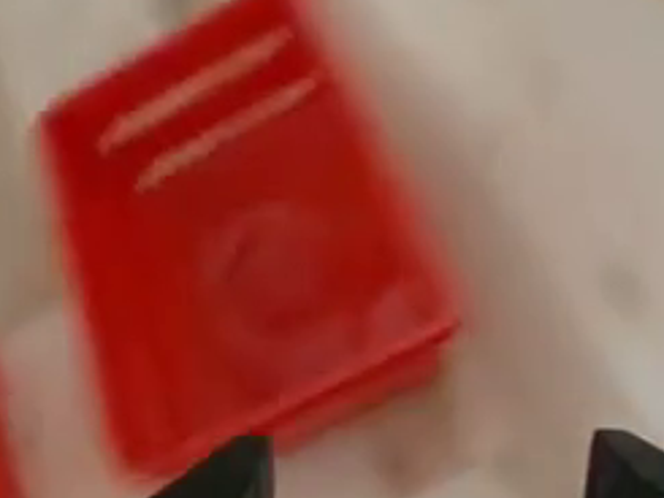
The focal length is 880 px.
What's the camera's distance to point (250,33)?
That's 328 mm.

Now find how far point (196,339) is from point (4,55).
About 213 mm.

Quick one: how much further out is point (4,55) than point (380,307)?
Around 142 mm deeper.

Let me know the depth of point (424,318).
Approximately 306 mm.

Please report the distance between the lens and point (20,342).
I'd estimate 373 mm.

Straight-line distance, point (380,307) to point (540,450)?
It's about 75 mm.

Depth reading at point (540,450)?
Estimated at 277 mm.

